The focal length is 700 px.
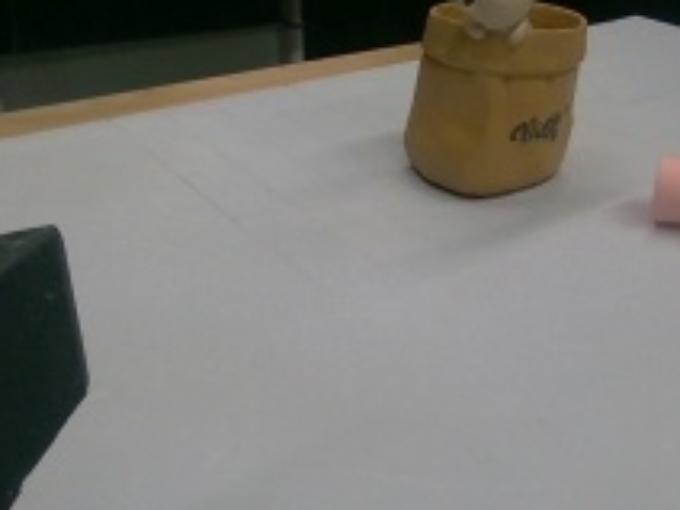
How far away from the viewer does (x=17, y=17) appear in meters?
1.579

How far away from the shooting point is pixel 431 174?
0.336 metres

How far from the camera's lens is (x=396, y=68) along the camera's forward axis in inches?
20.54

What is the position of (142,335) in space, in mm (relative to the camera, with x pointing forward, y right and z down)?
(237, -66, 27)

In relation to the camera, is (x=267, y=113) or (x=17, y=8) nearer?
(x=267, y=113)

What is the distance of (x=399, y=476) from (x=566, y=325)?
0.316 ft

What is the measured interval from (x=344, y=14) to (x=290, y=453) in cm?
205.5

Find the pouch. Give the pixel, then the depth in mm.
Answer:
(495, 94), 306 mm

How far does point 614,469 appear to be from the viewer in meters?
0.186

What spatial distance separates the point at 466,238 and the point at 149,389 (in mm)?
149

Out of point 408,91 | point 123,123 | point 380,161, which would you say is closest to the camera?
point 380,161

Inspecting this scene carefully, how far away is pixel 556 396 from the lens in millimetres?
213

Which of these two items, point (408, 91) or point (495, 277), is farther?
point (408, 91)

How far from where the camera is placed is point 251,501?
17.7cm

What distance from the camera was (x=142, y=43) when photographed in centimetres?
173.9

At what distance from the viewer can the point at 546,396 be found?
212mm

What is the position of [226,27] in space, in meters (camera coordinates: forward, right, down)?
(1.825, -0.285, -0.577)

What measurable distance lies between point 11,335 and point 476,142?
0.268 metres
